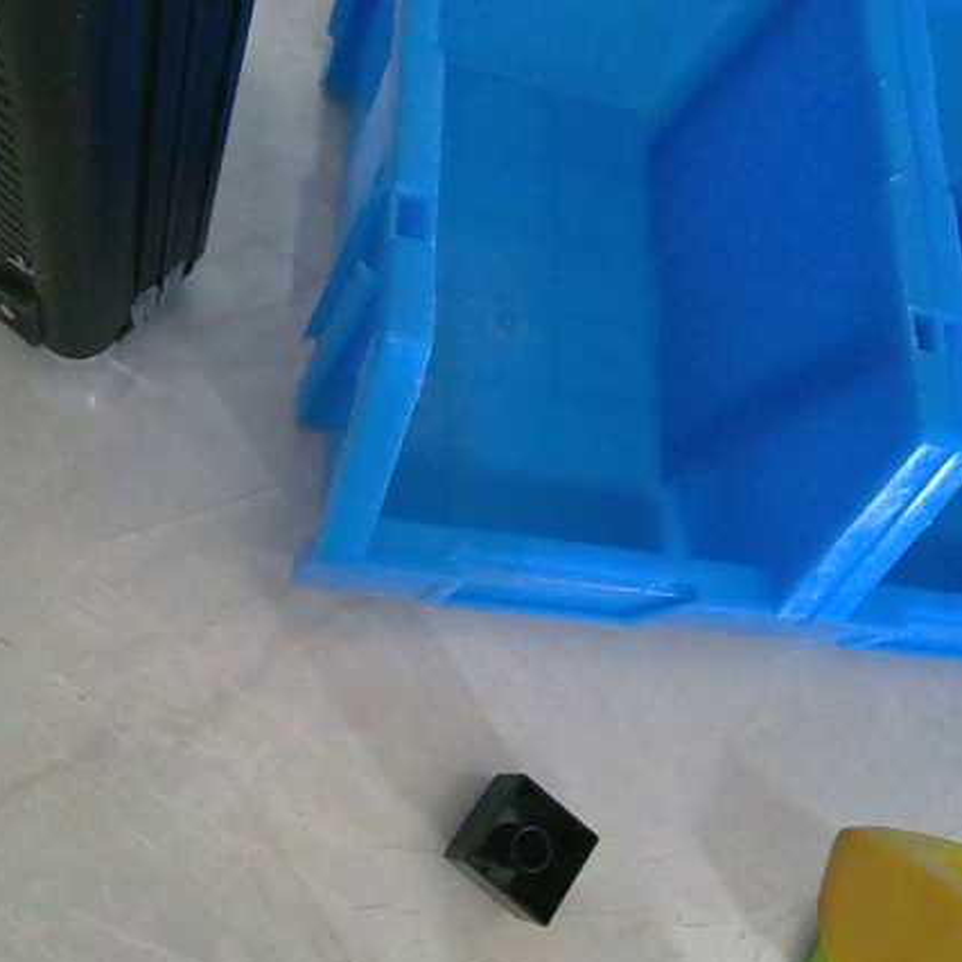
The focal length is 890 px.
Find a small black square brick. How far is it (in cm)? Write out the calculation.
Location: (522, 845)
Endpoints: (473, 812), (572, 879)
Apparent size = sqrt((572 - 473)^2 + (879 - 812)^2) = 120 px
Real size: about 3.4 cm
Depth = focal length * real size / apparent size = 890 * 3.4 / 120 = 25.2 cm
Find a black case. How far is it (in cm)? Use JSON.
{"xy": [35, 136], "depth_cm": 17.1}
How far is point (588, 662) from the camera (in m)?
0.305
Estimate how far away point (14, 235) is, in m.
0.212
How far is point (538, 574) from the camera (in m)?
0.249
